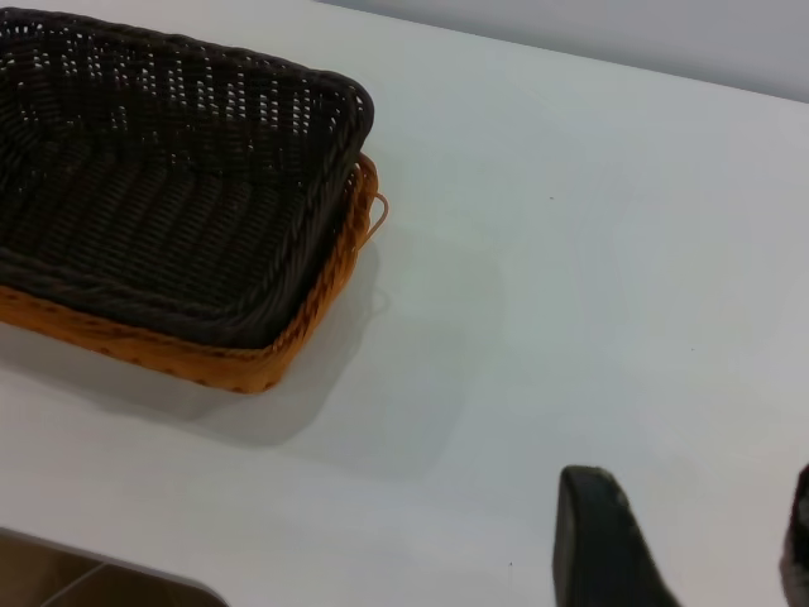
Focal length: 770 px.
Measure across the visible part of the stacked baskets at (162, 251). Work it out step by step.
Actual size ≈ 23.2 cm
Edge pixels: (138, 364), (209, 43)
Size in the image = sqrt((209 - 138)^2 + (364 - 43)^2) = 329 px
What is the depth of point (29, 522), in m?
0.47
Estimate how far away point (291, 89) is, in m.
0.55
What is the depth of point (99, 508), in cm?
47.9
